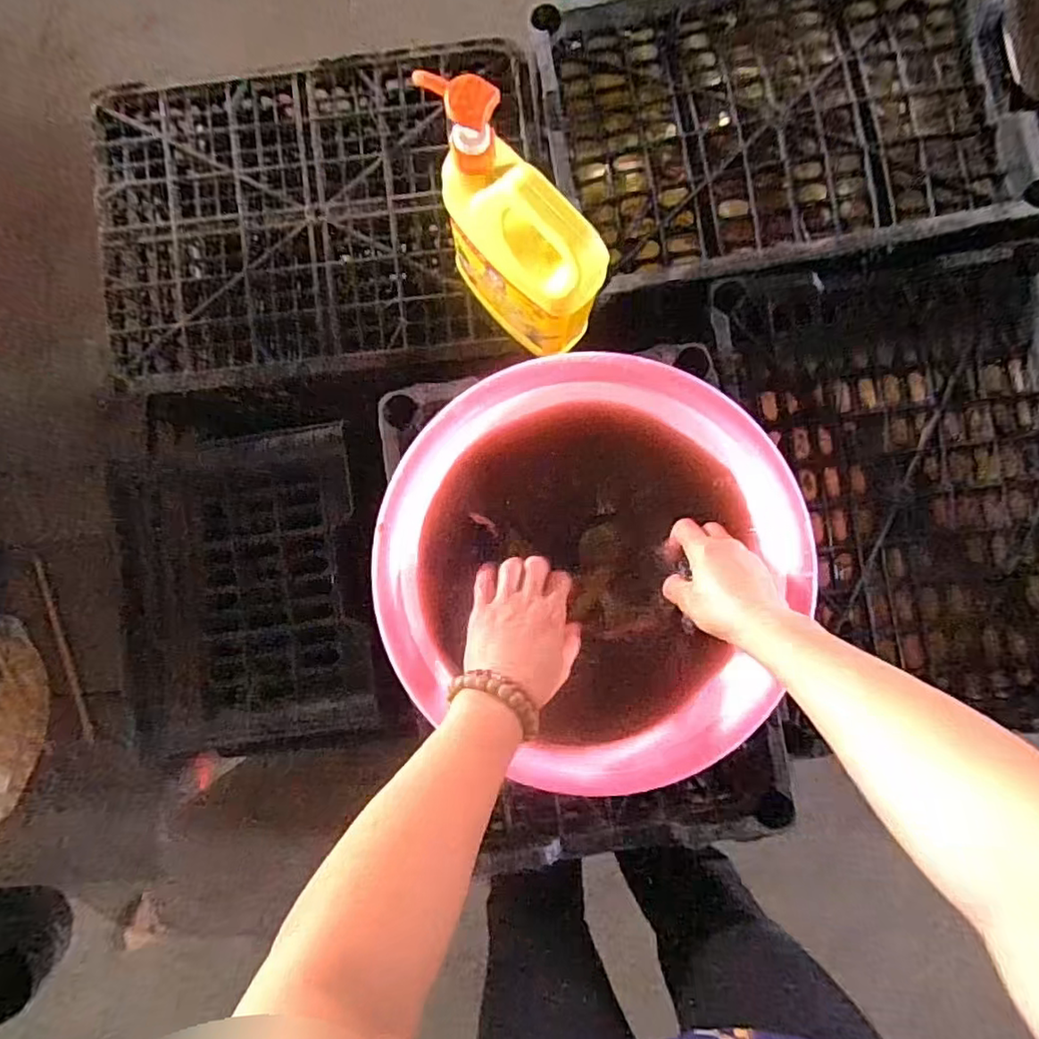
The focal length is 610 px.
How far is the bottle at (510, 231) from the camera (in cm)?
49.9
